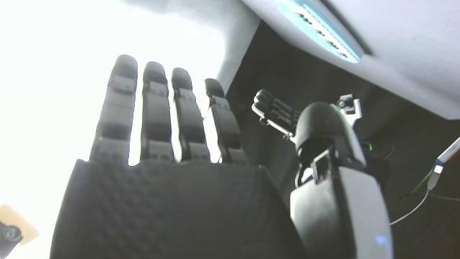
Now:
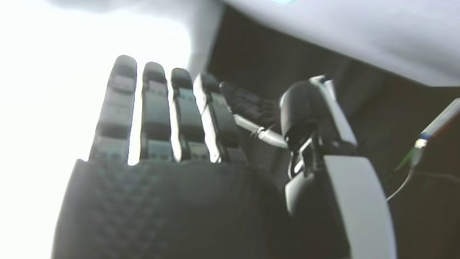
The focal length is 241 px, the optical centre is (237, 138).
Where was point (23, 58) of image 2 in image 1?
[87, 39]
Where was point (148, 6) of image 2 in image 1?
[196, 13]
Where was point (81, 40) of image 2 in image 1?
[136, 33]
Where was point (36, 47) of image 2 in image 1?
[99, 32]
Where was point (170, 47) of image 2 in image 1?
[207, 52]
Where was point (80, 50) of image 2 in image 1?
[133, 41]
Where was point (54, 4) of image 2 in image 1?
out of view
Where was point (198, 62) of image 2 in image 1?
[229, 70]
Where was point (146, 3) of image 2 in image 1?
[195, 10]
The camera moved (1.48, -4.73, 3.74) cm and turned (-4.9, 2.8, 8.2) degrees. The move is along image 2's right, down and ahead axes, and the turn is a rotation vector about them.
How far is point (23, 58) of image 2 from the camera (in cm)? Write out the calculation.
Match in image 1: (87, 39)
Lens distortion: too large to triangulate
Estimated depth ~ 35.4 cm
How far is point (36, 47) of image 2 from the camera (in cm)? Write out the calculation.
Match in image 1: (99, 32)
Lens distortion: too large to triangulate
Estimated depth ~ 36.1 cm
